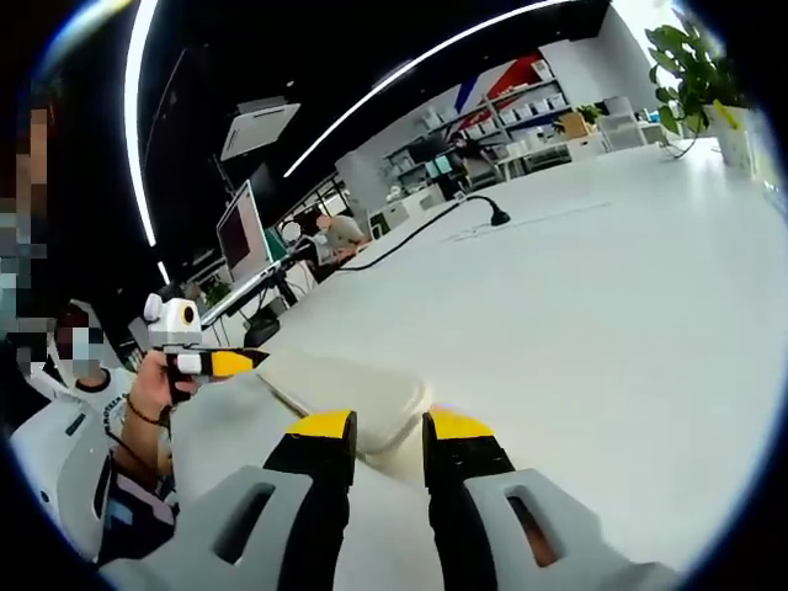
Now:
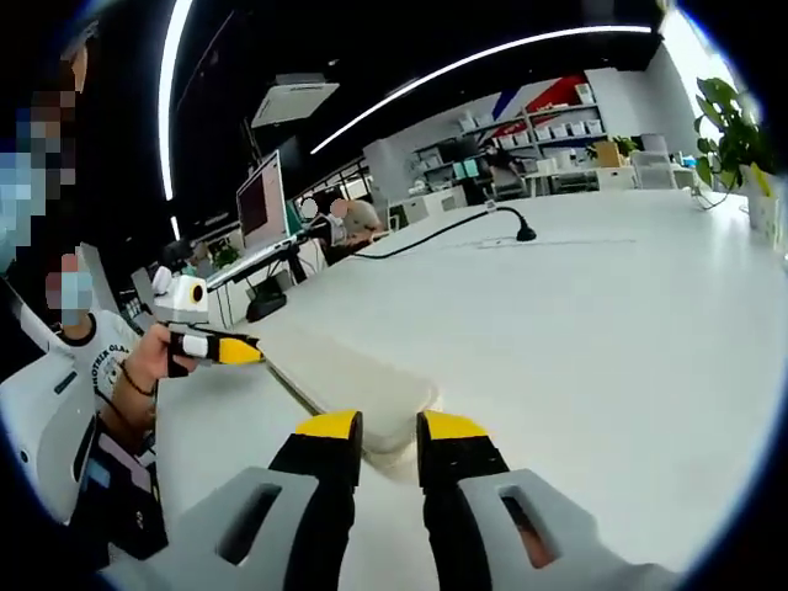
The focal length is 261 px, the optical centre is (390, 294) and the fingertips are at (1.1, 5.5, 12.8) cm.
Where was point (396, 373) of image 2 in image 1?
[392, 377]
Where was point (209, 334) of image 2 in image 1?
[202, 351]
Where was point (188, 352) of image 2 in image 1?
[184, 371]
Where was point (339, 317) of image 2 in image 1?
[331, 331]
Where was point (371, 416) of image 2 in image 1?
[366, 418]
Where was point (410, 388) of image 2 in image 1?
[403, 388]
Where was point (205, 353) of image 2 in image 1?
[199, 370]
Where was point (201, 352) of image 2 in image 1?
[195, 368]
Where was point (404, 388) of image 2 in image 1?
[399, 389]
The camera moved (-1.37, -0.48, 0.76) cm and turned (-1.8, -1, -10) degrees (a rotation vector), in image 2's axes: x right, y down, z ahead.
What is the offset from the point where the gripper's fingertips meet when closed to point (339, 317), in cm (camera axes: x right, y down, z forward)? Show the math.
In image 1: (331, 331)
Lens distortion: small
Without the rotation = (331, 331) rotated by (1.8, 1, 10) degrees = (331, 312)
Parallax in x = 331 − 339 = -8 px, too small to triangulate
Depth ≈ 36.4 cm
Right of the camera ≈ -7.4 cm
Down from the camera ≈ 3.2 cm
Offset = (right, down, depth) − fingertips = (-7.4, 3.2, 36.4) − (1.1, 5.5, 12.8) = (-8.5, -2.3, 23.6) cm
Would closing now pinch that exact spot? no
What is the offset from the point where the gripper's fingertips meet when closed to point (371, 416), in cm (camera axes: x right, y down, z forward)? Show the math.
In image 1: (366, 418)
Lens distortion: too large to triangulate
Depth ≈ 13.6 cm
Right of the camera ≈ -1.1 cm
Down from the camera ≈ 6.9 cm
Offset = (right, down, depth) − fingertips = (-1.1, 6.9, 13.6) − (1.1, 5.5, 12.8) = (-2.2, 1.4, 0.8) cm
Would closing now pinch that exact spot? maybe
